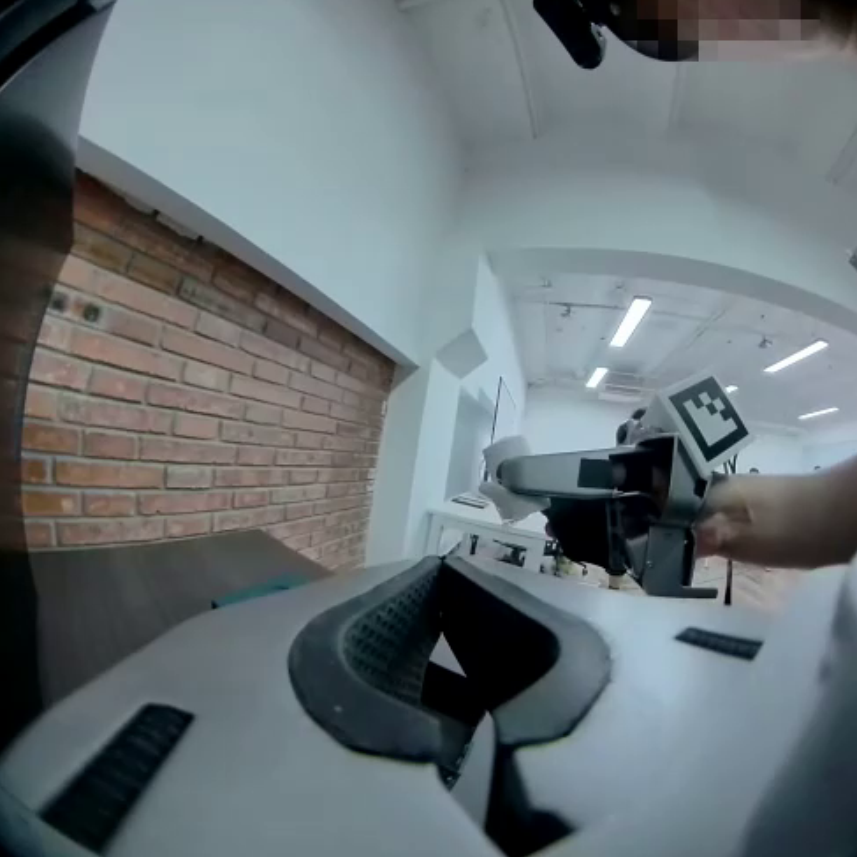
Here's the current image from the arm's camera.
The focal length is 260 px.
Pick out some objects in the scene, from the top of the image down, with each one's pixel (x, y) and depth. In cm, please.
1. ceiling light: [639, 307], 233.3 cm
2. white desk: [528, 534], 111.7 cm

